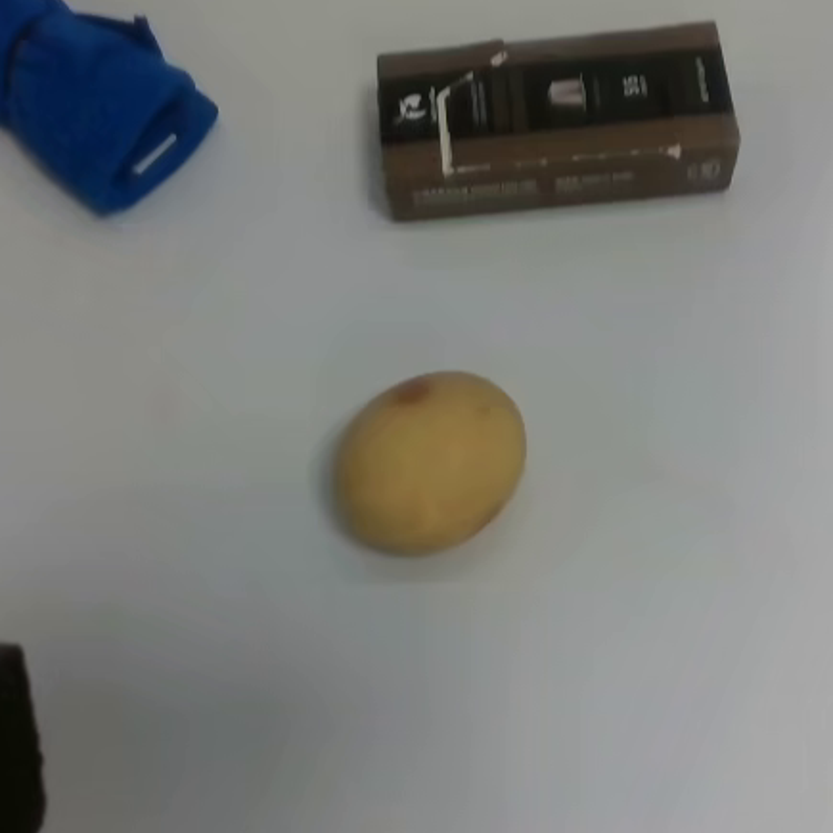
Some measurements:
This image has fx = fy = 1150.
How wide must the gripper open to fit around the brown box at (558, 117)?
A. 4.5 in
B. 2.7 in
B
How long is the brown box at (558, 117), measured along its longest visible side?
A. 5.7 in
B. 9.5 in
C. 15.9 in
A
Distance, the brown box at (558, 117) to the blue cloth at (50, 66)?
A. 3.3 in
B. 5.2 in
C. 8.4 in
C
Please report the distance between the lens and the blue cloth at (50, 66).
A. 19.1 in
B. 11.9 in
A
